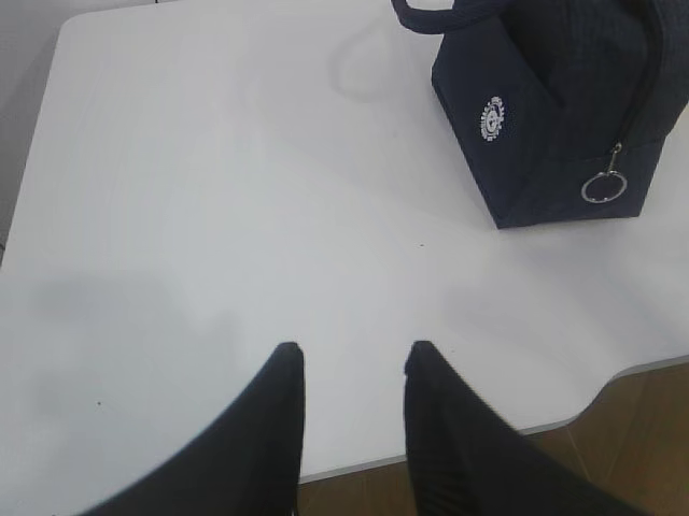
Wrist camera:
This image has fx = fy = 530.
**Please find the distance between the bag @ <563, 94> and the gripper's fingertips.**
12.0 inches

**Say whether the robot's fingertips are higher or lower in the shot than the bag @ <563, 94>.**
lower

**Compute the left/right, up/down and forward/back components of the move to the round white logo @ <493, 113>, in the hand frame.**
4.6 inches right, 0.5 inches up and 13.6 inches forward

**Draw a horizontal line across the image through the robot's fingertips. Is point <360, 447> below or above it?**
below

